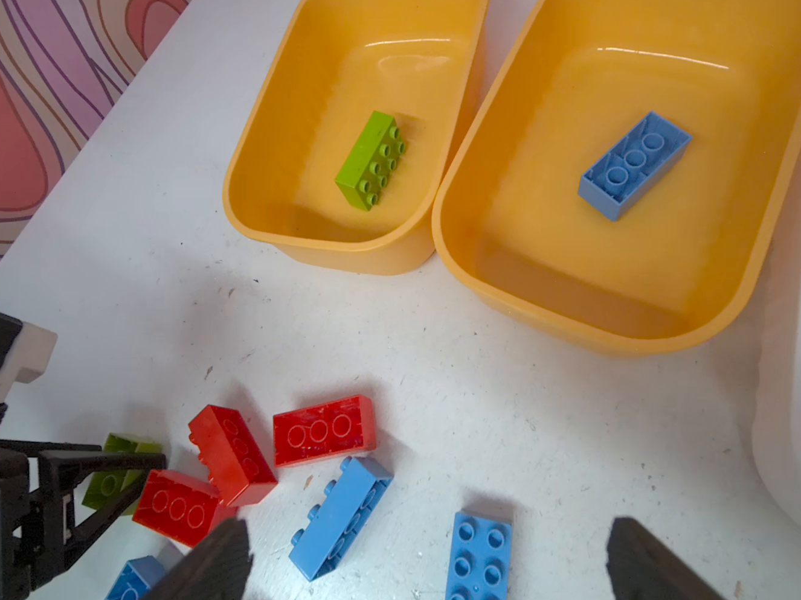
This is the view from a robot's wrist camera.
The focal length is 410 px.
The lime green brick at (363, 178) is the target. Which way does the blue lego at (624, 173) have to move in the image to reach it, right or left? left
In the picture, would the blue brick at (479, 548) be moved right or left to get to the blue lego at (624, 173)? right
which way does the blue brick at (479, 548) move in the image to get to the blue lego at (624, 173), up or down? up
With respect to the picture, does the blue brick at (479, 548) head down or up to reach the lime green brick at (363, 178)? up
